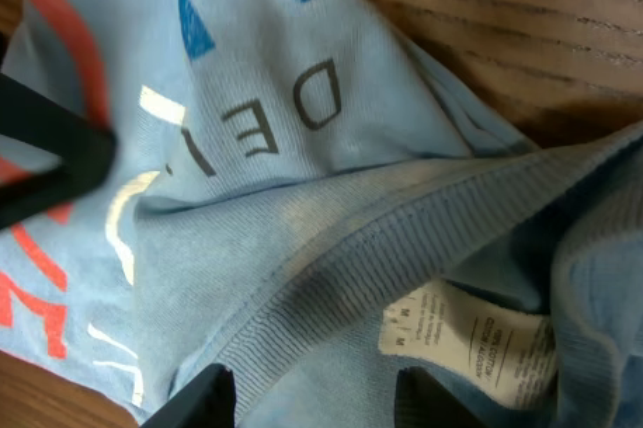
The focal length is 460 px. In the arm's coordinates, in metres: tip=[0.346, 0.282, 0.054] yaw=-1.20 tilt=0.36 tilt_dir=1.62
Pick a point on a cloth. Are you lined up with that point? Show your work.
Cloth: at (322, 183)
Spot straight below the gripper: (378, 273)
Gap right in the picture ≈ -0.008 m
Gap up in the picture ≈ 0.037 m
Picture right, in the arm's axes = (cos(yaw), sin(yaw)) = (cos(-1.20), sin(-1.20)) = (0.362, -0.932)
Picture up, in the arm's axes = (-sin(yaw), cos(yaw)) = (0.932, 0.362)
Move = gap right * picture right + gap up * picture up = -0.008 * (0.362, -0.932) + 0.037 * (0.932, 0.362) = (0.032, 0.021) m
New position = tip + move = (0.346, 0.282) + (0.032, 0.021) = (0.378, 0.303) m
Length of the move = sqrt(0.032^2 + 0.021^2) = 0.038 m
Lined up (within 0.02 m)? 0.038 >= 0.02, so no
